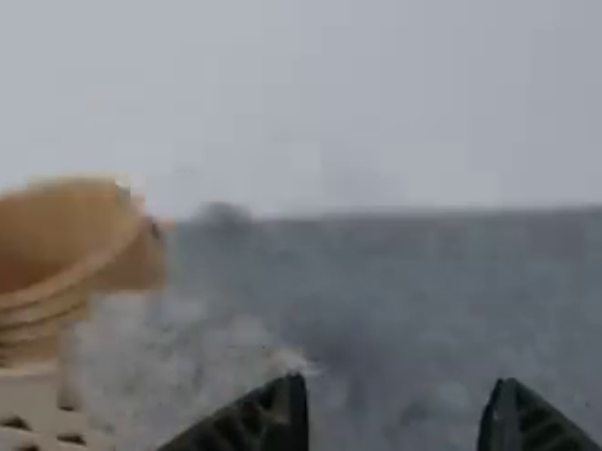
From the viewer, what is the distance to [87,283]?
12.28 inches

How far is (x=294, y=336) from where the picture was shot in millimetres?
495

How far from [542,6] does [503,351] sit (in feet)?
0.666

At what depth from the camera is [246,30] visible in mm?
525

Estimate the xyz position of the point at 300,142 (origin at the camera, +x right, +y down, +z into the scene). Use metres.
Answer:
(0.000, -0.057, 0.566)

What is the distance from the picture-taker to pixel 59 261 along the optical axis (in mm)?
378

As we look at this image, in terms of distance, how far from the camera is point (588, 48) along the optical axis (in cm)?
48.9

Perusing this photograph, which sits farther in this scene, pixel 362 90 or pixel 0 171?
pixel 0 171

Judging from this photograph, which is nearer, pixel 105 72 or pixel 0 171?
pixel 105 72

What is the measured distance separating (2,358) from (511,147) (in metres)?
0.348

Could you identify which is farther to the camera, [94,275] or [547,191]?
[547,191]

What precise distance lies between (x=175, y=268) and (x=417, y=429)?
0.725 feet

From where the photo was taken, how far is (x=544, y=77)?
1.658 feet

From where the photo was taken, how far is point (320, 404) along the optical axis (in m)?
0.449

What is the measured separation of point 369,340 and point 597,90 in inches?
8.28

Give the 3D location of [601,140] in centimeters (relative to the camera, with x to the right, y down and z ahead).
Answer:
(19.4, -5.5, 52.4)

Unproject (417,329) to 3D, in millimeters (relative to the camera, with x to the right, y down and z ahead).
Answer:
(69, 61, 482)

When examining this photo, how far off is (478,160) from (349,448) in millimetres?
223

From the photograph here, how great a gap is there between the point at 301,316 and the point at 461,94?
0.173 meters

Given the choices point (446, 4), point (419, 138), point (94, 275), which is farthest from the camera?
point (419, 138)

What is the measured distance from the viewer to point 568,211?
1.790 feet

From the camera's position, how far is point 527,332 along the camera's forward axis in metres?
0.464

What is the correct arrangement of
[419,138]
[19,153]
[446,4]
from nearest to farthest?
[446,4] < [419,138] < [19,153]
